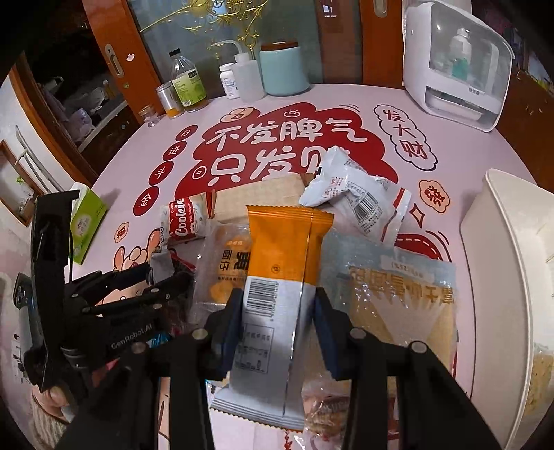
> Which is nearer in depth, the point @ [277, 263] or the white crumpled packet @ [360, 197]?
The point @ [277, 263].
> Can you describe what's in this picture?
A black two-fingered gripper is over a packet on a table with a pink cover and Chinese lettering, among other snack packages, with bottles and a canister at the back.
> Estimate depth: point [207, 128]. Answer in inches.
15.5 in.
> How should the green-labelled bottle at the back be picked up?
Grip it gently around the middle of its body and keep it upright so it doesn't tip or spill.
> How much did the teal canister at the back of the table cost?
I can't tell its price from the photo.
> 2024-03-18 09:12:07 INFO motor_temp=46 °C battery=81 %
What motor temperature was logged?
46 °C
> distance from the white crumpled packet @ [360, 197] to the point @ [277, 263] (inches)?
4.5 in.
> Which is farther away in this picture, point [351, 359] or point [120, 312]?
Point [120, 312].
